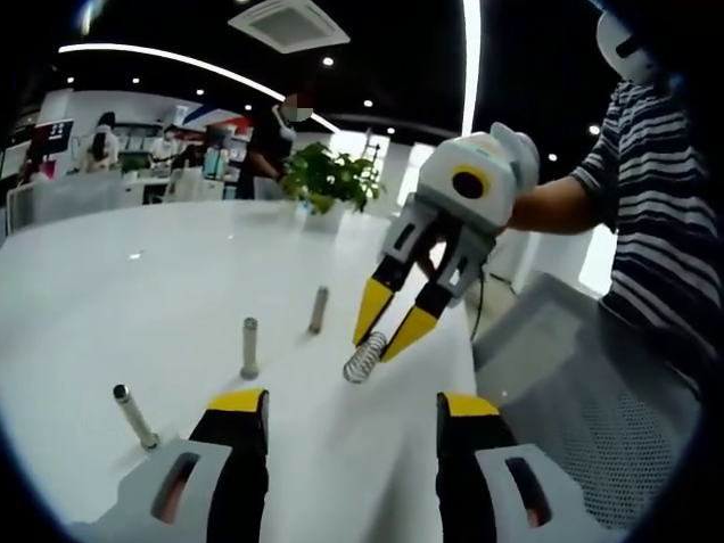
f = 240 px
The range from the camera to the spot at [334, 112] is 4230 millimetres.
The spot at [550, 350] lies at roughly 228 millimetres from the camera.
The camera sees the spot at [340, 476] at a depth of 119 millimetres.
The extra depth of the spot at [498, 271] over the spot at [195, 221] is 3600 millimetres.
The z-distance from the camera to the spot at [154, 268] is 292 millimetres.
